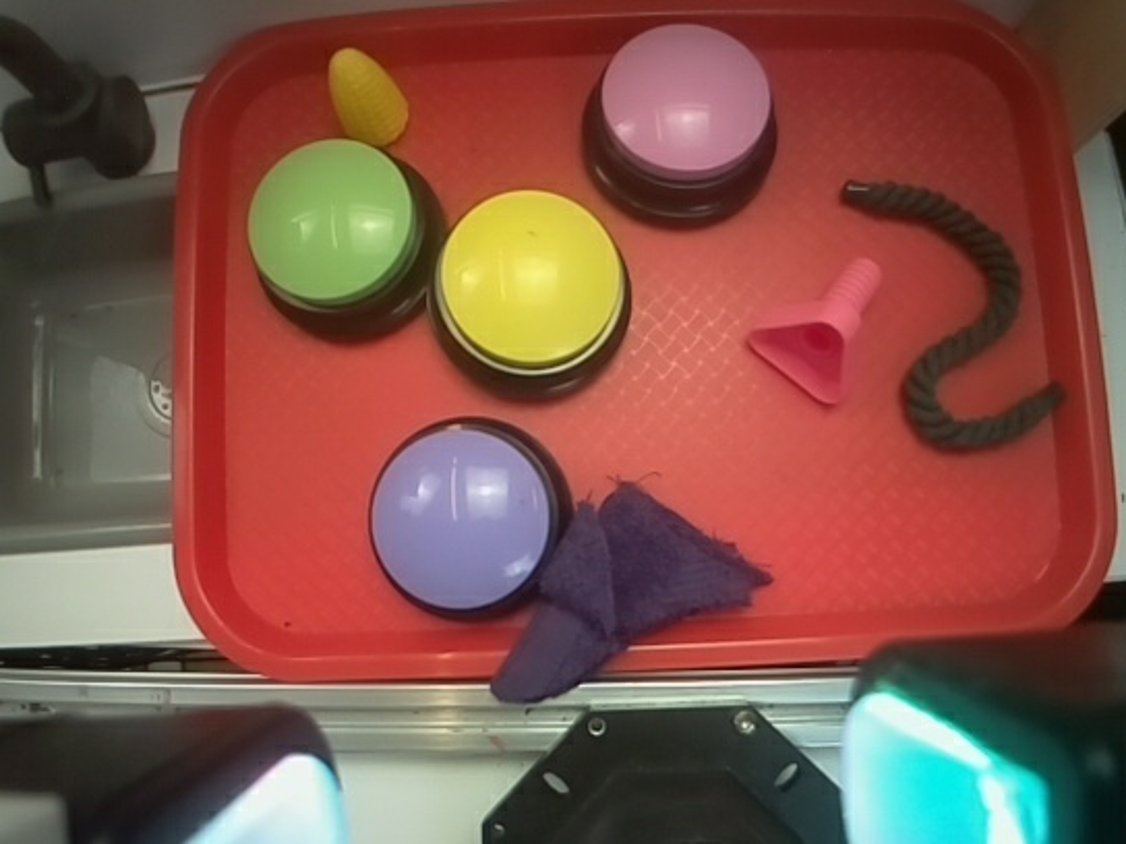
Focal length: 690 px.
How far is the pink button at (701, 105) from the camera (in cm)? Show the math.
Physical span: about 7.1 cm
Endpoints: (601, 105), (771, 105)
Span in the image = 771 - 601 = 170 px
Distance from the camera = focal length * physical span / span in the image = 690 * 7.1 / 170 = 28.8 cm
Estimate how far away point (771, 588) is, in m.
0.293
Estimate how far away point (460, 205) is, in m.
0.305
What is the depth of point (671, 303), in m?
0.302
